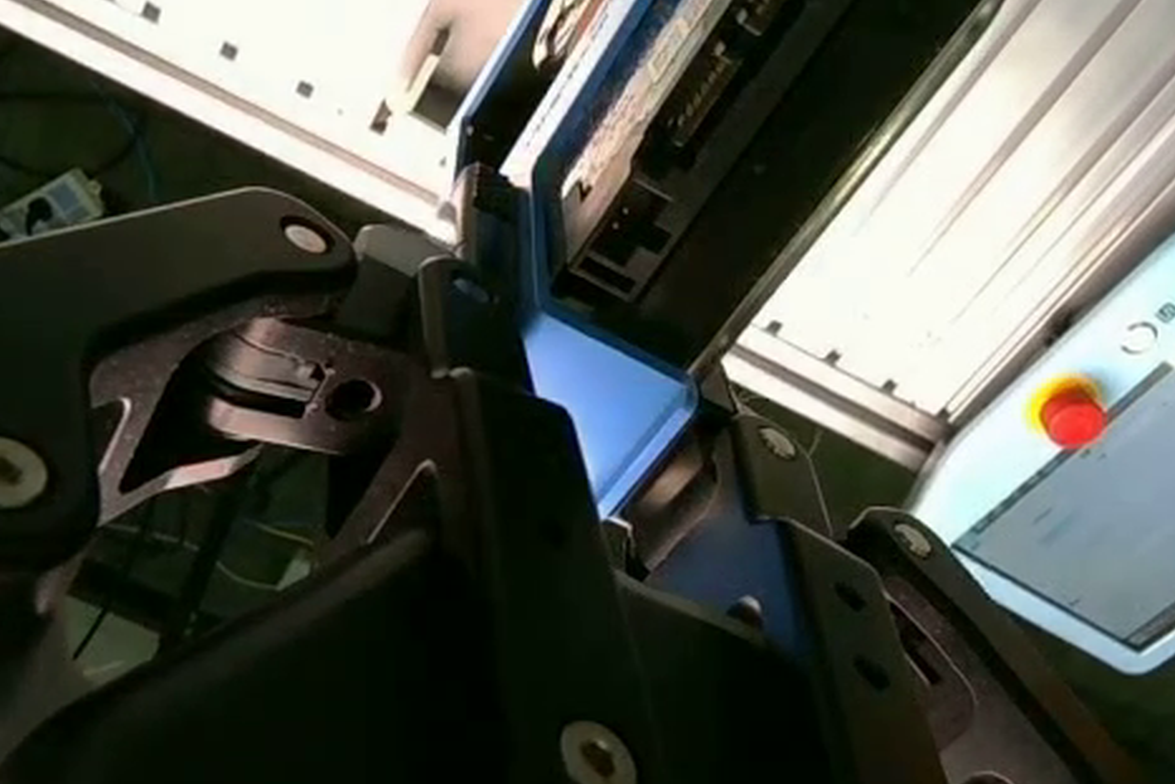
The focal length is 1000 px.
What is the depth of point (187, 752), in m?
0.061
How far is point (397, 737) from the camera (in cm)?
6.8
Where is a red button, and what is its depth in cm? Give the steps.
Location: (1075, 419)
Endpoints: (1051, 395), (1096, 440)
Apparent size = √((1096 − 1051)² + (440 − 395)²) = 64 px
Real size ≈ 3.2 cm
Depth = focal length × real size ÷ apparent size = 1000 × 3.2 ÷ 64 = 50.0 cm
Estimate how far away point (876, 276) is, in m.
0.532
